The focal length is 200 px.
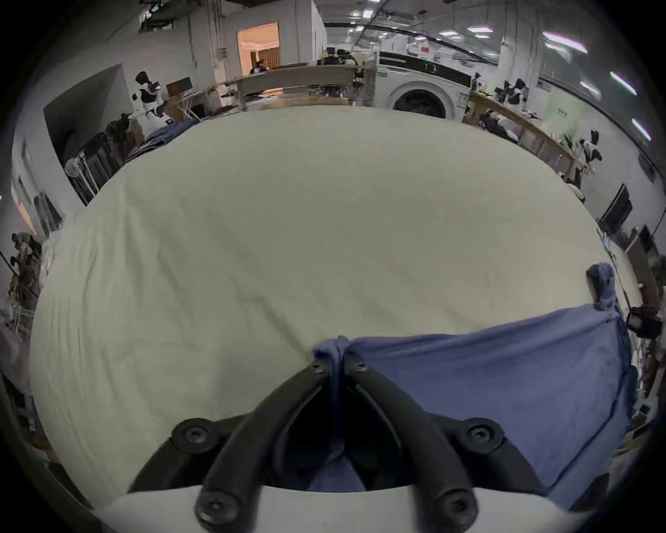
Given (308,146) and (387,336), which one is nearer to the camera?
(387,336)

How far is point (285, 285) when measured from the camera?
5.48 inches

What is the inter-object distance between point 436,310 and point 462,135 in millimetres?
625

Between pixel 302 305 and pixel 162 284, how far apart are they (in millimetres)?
135

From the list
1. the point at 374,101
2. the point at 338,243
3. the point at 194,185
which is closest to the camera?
the point at 338,243

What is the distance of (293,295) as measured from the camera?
0.134 metres

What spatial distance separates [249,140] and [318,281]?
1.159 feet

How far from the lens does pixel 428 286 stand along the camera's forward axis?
13.9cm

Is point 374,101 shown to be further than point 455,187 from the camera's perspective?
Yes

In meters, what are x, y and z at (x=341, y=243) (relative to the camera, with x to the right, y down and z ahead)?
(0.007, -0.019, 0.162)

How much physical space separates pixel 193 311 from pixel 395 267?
0.526ft

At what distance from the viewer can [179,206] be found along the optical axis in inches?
7.80

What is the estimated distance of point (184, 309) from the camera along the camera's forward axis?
12.4cm

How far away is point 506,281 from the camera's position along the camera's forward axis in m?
0.142

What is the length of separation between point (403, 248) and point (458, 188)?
0.530ft

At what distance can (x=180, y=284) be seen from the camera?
13.6 centimetres

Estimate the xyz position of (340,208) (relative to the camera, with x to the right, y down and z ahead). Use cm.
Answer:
(0.7, -5.7, 18.8)

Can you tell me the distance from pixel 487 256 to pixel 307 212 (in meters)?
0.184

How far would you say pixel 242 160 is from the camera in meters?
0.260

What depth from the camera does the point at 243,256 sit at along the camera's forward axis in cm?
15.3

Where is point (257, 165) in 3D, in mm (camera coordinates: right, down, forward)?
(-107, -146, 246)

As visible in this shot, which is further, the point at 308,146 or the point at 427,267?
the point at 308,146

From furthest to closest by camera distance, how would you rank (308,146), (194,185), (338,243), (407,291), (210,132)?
1. (210,132)
2. (308,146)
3. (194,185)
4. (338,243)
5. (407,291)
